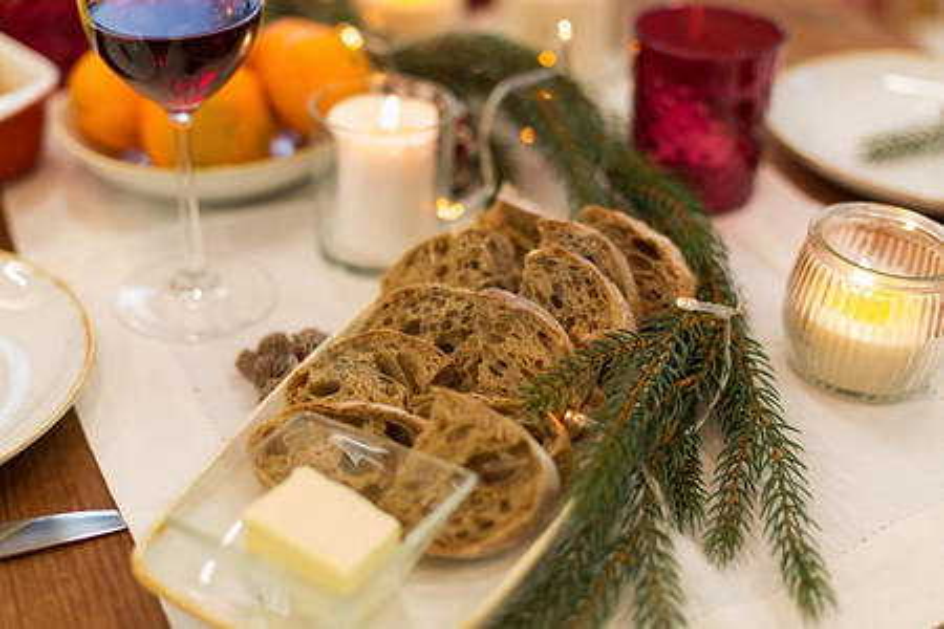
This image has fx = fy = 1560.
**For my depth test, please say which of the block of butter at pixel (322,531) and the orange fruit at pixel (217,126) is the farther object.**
The orange fruit, by depth.

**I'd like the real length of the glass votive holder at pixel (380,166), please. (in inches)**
5.0in, roughly.

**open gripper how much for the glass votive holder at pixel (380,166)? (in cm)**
Close to 8.7cm.

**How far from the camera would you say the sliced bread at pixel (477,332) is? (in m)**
0.844m.

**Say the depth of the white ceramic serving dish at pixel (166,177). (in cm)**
Its depth is about 103.7cm.

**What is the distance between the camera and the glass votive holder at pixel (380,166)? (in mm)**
Depth: 992mm.

